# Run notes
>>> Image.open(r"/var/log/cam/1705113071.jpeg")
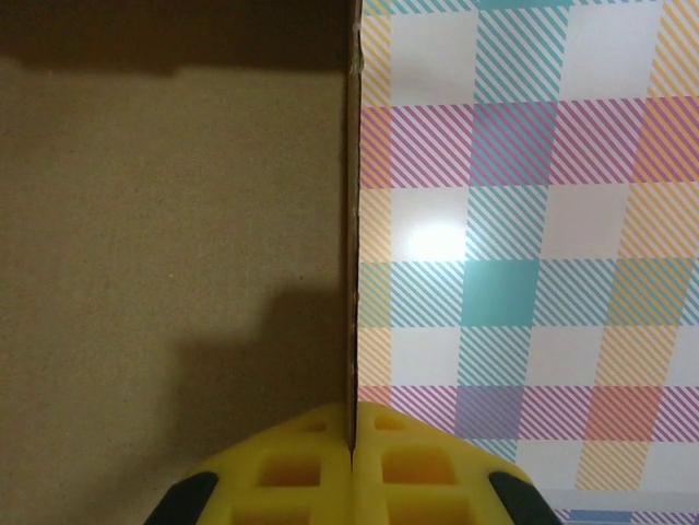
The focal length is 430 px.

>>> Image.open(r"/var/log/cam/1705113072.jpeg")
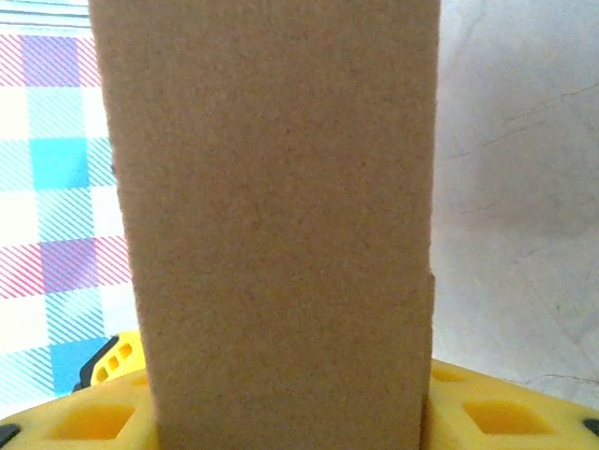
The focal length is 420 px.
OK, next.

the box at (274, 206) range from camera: 0.058 metres
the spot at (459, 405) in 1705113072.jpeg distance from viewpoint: 0.069 metres
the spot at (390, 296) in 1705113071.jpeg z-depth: 0.530 metres
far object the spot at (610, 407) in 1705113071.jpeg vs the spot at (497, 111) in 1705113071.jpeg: the spot at (610, 407) in 1705113071.jpeg
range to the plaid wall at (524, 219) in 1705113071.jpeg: 0.491 metres
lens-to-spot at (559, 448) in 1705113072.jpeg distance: 0.059 metres
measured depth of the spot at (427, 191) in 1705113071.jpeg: 0.485 metres
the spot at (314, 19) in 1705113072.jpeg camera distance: 0.051 metres
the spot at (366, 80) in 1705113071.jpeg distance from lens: 0.449 metres
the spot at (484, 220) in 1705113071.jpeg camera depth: 0.494 metres
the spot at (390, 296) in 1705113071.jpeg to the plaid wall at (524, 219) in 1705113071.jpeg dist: 0.181 metres
